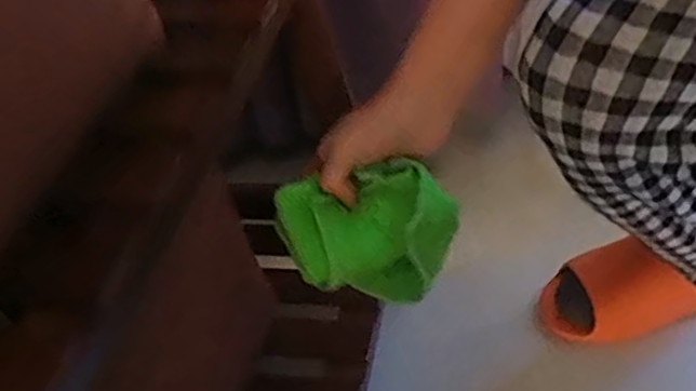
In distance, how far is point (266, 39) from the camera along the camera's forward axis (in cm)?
49.7

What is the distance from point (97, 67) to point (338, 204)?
0.187 meters

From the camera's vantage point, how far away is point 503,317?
0.811m

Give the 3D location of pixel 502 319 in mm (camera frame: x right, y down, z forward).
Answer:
(177, 142, 810)

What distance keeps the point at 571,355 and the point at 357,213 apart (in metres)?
0.330

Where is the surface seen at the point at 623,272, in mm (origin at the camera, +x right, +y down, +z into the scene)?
(272, 76, 698)

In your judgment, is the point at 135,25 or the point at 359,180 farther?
the point at 359,180

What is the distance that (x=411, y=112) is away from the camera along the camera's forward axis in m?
0.478

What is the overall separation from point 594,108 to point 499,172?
0.464 m

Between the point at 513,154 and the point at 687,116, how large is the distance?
0.461m

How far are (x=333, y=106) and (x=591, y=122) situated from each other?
637mm

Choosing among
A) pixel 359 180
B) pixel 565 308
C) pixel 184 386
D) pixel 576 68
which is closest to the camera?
pixel 576 68

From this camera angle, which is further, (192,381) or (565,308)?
(565,308)

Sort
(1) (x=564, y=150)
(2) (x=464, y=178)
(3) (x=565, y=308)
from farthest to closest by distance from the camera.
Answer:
(2) (x=464, y=178) → (3) (x=565, y=308) → (1) (x=564, y=150)

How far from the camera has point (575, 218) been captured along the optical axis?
83.8cm

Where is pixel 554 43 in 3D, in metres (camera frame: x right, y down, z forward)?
(0.113, -0.083, 0.386)

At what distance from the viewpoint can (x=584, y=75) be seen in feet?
1.241

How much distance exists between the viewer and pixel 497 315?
0.811 metres

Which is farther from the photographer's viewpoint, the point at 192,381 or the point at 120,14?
the point at 192,381

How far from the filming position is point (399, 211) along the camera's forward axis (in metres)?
0.500

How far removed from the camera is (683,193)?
470 millimetres

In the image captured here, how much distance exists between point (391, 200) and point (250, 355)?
0.218 meters

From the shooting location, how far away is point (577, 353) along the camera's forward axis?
0.703 metres
